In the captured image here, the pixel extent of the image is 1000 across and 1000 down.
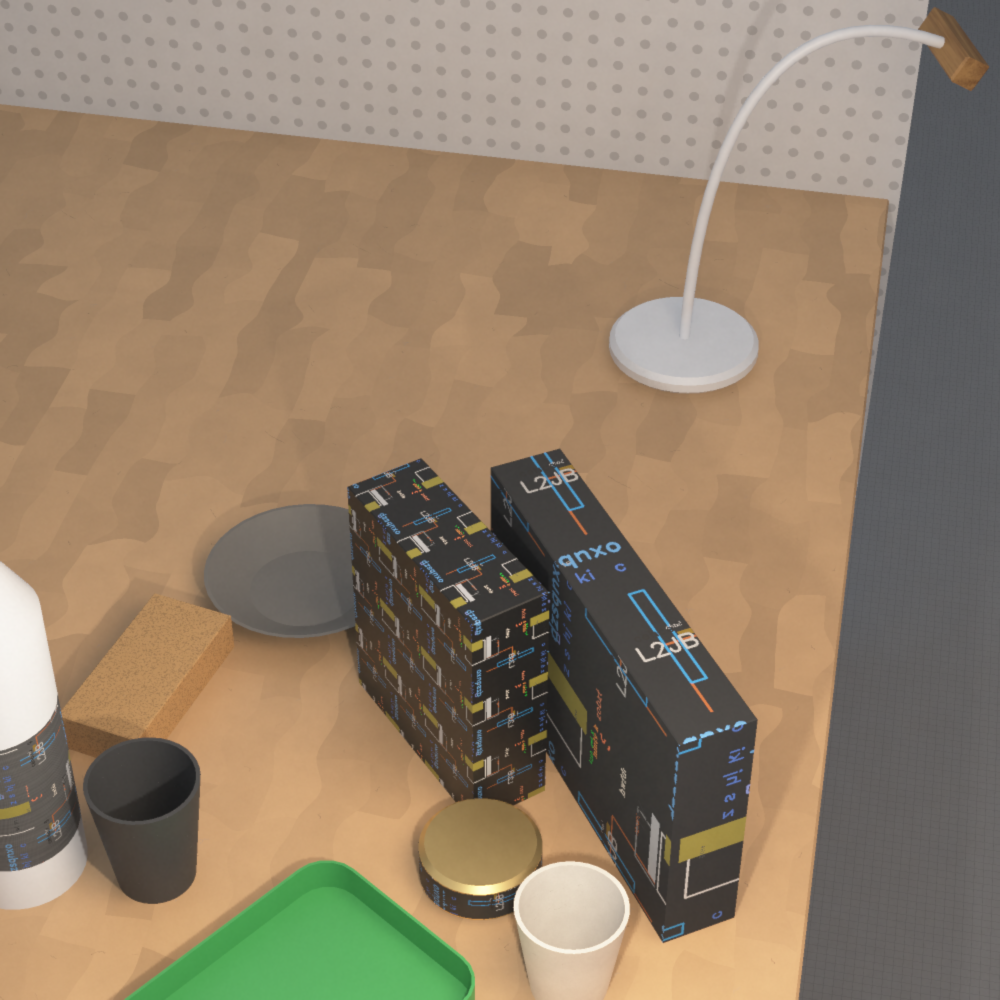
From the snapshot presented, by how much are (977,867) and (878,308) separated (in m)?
0.624

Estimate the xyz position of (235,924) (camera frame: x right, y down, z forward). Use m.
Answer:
(-0.175, 0.281, 1.366)

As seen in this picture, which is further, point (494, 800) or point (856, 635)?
point (856, 635)

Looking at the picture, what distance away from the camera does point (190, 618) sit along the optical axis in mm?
1575

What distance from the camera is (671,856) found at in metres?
1.326

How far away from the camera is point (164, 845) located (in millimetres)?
1363

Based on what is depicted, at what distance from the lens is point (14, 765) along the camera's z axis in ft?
4.330

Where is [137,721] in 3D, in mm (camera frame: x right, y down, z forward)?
(-262, 160, 1492)

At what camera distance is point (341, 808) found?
4.838 feet

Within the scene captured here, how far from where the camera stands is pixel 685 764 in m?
1.273

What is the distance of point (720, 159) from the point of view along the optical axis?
1766 mm

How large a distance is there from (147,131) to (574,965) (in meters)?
1.216

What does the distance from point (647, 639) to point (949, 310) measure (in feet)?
6.168

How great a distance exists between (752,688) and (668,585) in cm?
12.9

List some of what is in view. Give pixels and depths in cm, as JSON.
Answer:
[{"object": "box", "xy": [632, 702], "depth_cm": 131.6}]

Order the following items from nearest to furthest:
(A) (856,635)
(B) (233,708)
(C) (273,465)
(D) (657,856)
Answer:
(D) (657,856) < (B) (233,708) < (C) (273,465) < (A) (856,635)

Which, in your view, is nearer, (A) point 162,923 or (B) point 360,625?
(A) point 162,923

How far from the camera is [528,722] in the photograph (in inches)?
56.28
